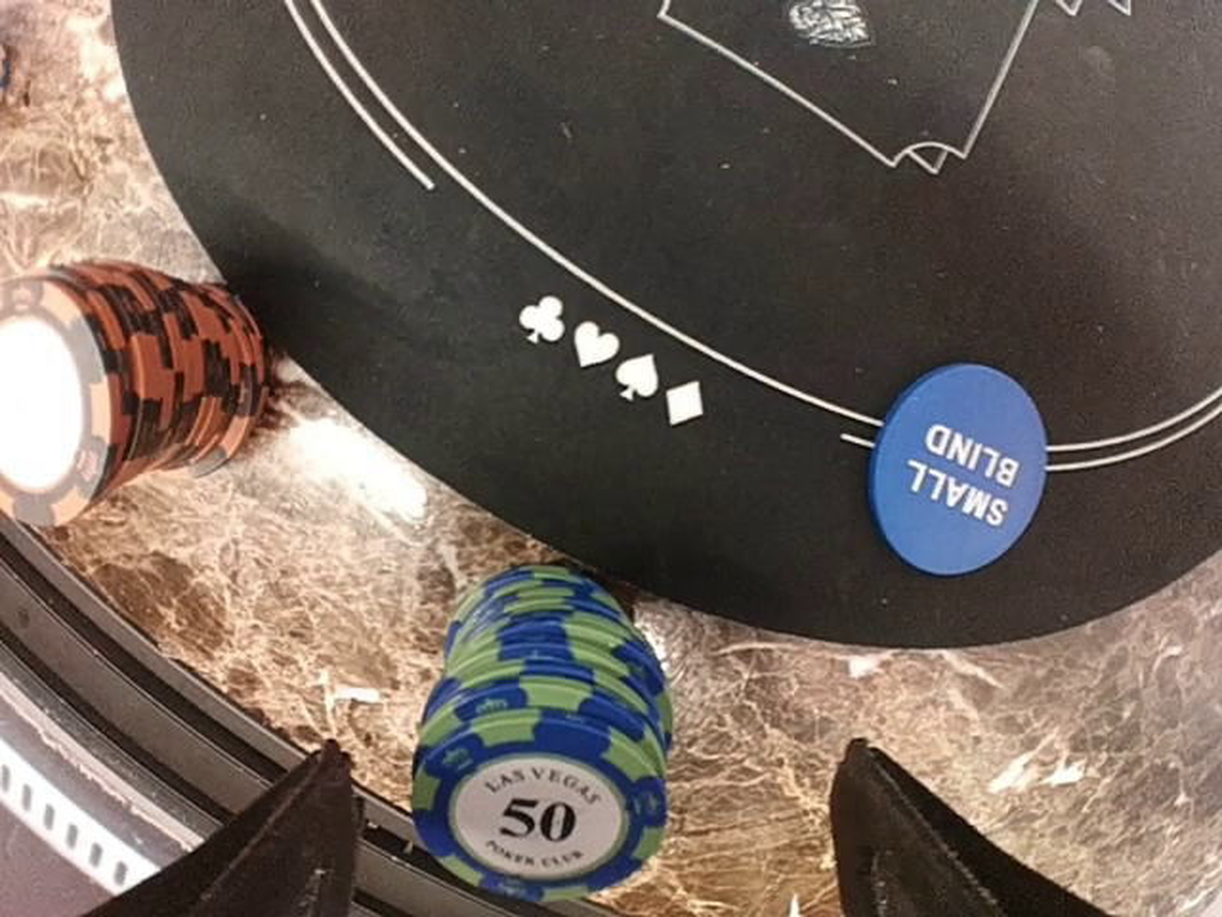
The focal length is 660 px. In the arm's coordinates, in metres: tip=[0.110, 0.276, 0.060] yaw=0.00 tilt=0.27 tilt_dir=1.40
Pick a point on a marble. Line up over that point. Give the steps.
Marble: pixel (298, 574)
Spot straight below the gripper: (596, 792)
Gap right in the picture ≈ -0.065 m
Gap up in the picture ≈ 0.019 m
Picture right, in the arm's axes = (cos(yaw), sin(yaw)) = (cos(0.00), sin(0.00)) = (1.000, 0.000)
Picture up, in the arm's axes = (-sin(yaw), cos(yaw)) = (0.000, 1.000)
Move = gap right · picture right + gap up · picture up = -0.065 · (1.000, 0.000) + 0.019 · (0.000, 1.000) = (-0.065, 0.019) m
Goal = tip + move = (0.110, 0.276) + (-0.065, 0.019) = (0.045, 0.295) m
Length of the move = √((-0.065)² + 0.019²) = 0.068 m
Lined up before moving (within 0.02 m)? 0.068 ≥ 0.02, so no
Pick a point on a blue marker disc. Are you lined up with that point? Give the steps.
Blue marker disc: pixel (961, 447)
Spot straight below the gripper: (596, 792)
Gap right in the picture ≈ 0.083 m
Gap up in the picture ≈ 0.047 m
Picture right, in the arm's axes = (cos(yaw), sin(yaw)) = (cos(0.00), sin(0.00)) = (1.000, 0.000)
Picture up, in the arm's axes = (-sin(yaw), cos(yaw)) = (0.000, 1.000)
Move = gap right · picture right + gap up · picture up = 0.083 · (1.000, 0.000) + 0.047 · (0.000, 1.000) = (0.083, 0.047) m
Goal = tip + move = (0.110, 0.276) + (0.083, 0.047) = (0.193, 0.323) m
Length of the move = √(0.083² + 0.047²) = 0.095 m
Lined up (within 0.02 m)? 0.095 ≥ 0.02, so no
